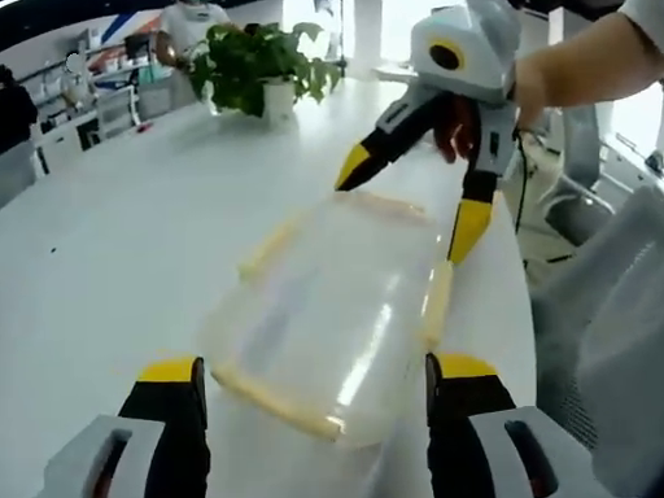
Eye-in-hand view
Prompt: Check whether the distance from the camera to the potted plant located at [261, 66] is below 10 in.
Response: No.

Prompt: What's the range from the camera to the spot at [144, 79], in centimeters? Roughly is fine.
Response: About 244 cm.

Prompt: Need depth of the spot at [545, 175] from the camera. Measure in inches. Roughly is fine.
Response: About 94 in.

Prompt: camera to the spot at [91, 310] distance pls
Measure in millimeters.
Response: About 194 mm.

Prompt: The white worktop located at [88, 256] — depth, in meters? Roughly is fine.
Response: About 0.25 m.

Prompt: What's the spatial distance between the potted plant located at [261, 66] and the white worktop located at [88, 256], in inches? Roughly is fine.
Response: About 20 in.

